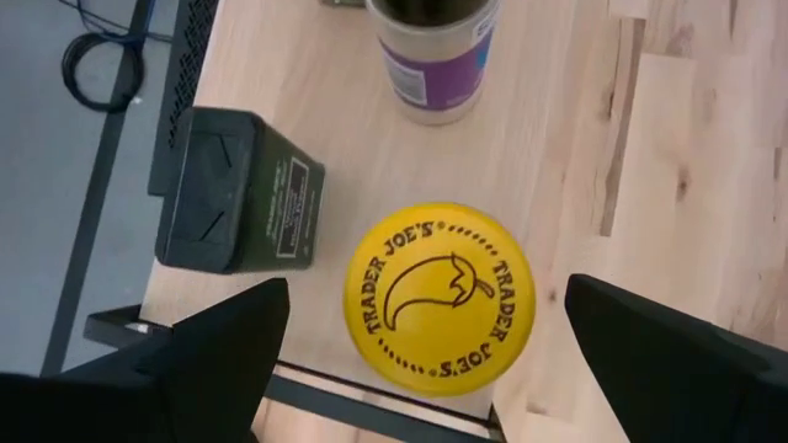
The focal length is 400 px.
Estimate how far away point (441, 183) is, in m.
0.208
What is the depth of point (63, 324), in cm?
128.4
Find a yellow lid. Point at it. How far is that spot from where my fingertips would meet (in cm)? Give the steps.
Where the fingertips would meet: pixel (434, 295), depth: about 11.0 cm
Yellow lid: pixel (441, 303), depth: about 9.5 cm
Ahead = object depth - fingertip depth = 9.5 - 11.0 = -1.5 cm
Right of the fingertips: about 0.0 cm
Down from the fingertips: about -0.1 cm
Distance = sqrt(ahead^2 + right^2 + down^2) = sqrt((-1.5)^2 + 0.0^2 + (-0.1)^2) = 1.5 cm
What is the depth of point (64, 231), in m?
1.312
